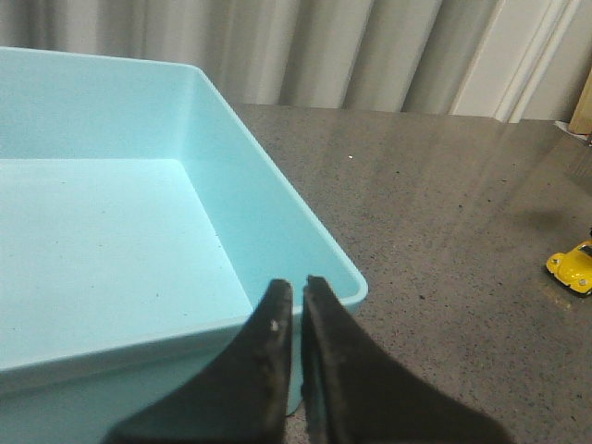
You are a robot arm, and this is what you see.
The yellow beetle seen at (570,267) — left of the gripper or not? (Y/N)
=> N
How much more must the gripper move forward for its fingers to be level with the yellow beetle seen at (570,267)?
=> around 311 mm
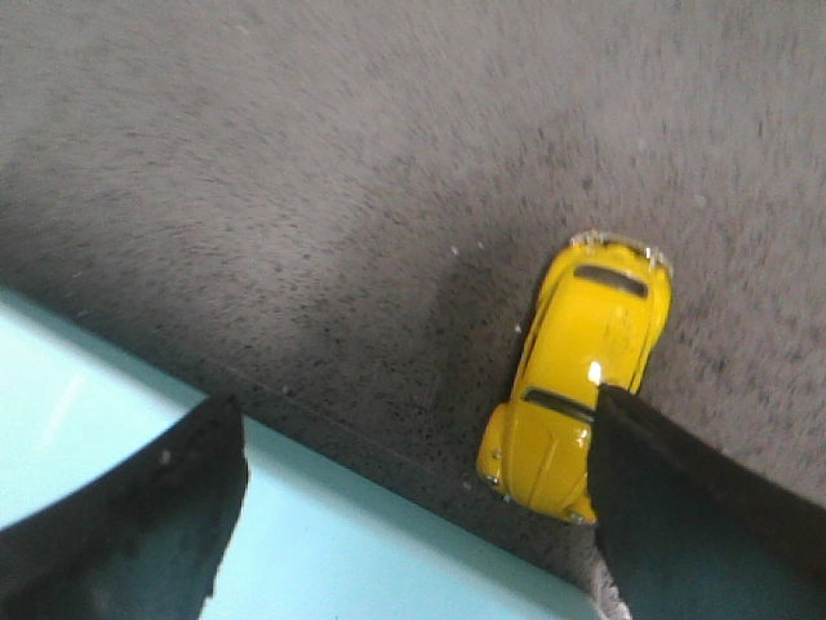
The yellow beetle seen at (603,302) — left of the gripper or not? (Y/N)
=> N
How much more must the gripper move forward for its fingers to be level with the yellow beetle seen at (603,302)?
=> around 95 mm
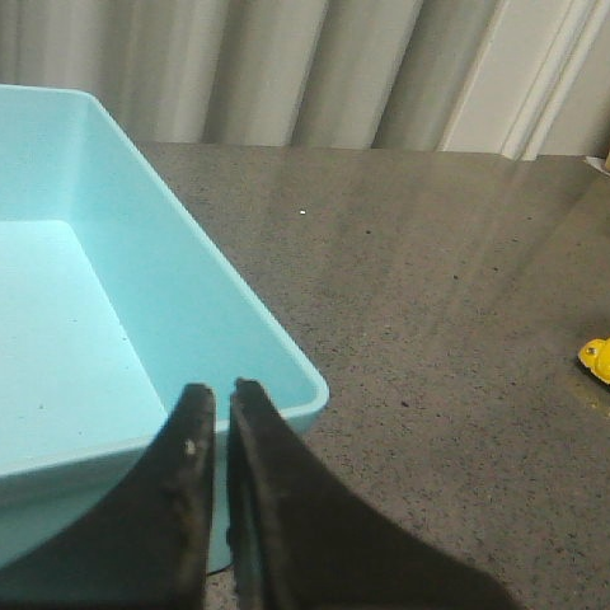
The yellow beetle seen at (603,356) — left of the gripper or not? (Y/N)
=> N
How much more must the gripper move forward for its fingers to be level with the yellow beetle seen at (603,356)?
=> around 312 mm
